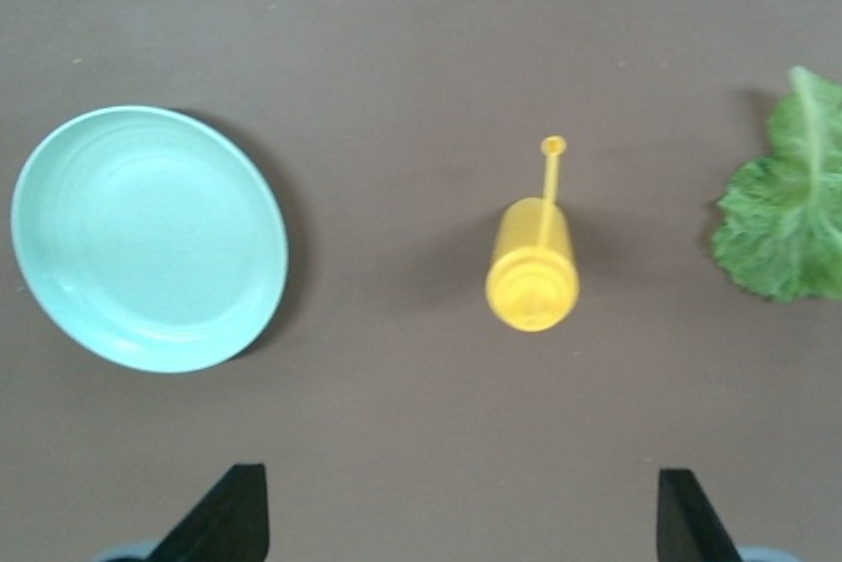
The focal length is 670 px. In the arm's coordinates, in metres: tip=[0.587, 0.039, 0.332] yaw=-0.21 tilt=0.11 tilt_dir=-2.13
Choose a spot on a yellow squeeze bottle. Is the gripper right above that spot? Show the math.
Yellow squeeze bottle: at (533, 274)
Where the gripper would land: (502, 275)
Gap right in the picture ≈ 0.017 m
Gap up in the picture ≈ 0.003 m
Picture right, in the arm's axes = (cos(yaw), sin(yaw)) = (cos(-0.21), sin(-0.21)) = (0.978, -0.208)
Picture up, in the arm's axes = (-sin(yaw), cos(yaw)) = (0.208, 0.978)
Move = gap right × picture right + gap up × picture up = 0.017 × (0.978, -0.208) + 0.003 × (0.208, 0.978) = (0.017, -0.001) m
Target = tip + move = (0.587, 0.039) + (0.017, -0.001) = (0.604, 0.038) m
Length of the move = √(0.017² + (-0.001)²) = 0.017 m
Lined up (within 0.02 m)? 0.017 < 0.02, so yes
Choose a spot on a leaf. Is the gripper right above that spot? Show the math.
Leaf: at (796, 205)
Where the gripper would land: (502, 275)
Gap right in the picture ≈ 0.199 m
Gap up in the picture ≈ 0.015 m
Picture right, in the arm's axes = (cos(yaw), sin(yaw)) = (cos(-0.21), sin(-0.21)) = (0.978, -0.208)
Picture up, in the arm's axes = (-sin(yaw), cos(yaw)) = (0.208, 0.978)
Move = gap right × picture right + gap up × picture up = 0.199 × (0.978, -0.208) + 0.015 × (0.208, 0.978) = (0.198, -0.027) m
Target = tip + move = (0.587, 0.039) + (0.198, -0.027) = (0.785, 0.012) m
Length of the move = √(0.198² + (-0.027)²) = 0.200 m
Lined up (within 0.02 m)? 0.200 ≥ 0.02, so no
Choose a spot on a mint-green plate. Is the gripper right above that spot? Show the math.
Mint-green plate: at (152, 238)
Where the gripper would land: (502, 275)
Gap right in the picture ≈ -0.268 m
Gap up in the picture ≈ -0.008 m (as if seen from straight overhead; perspective puts the point's pixel above the landing spot)
Picture right, in the arm's axes = (cos(yaw), sin(yaw)) = (cos(-0.21), sin(-0.21)) = (0.978, -0.208)
Picture up, in the arm's axes = (-sin(yaw), cos(yaw)) = (0.208, 0.978)
Move = gap right × picture right + gap up × picture up = -0.268 × (0.978, -0.208) + (-0.008) × (0.208, 0.978) = (-0.264, 0.048) m
Target = tip + move = (0.587, 0.039) + (-0.264, 0.048) = (0.323, 0.087) m
Length of the move = √((-0.264)² + 0.048²) = 0.268 m
Lined up (within 0.02 m)? 0.268 ≥ 0.02, so no
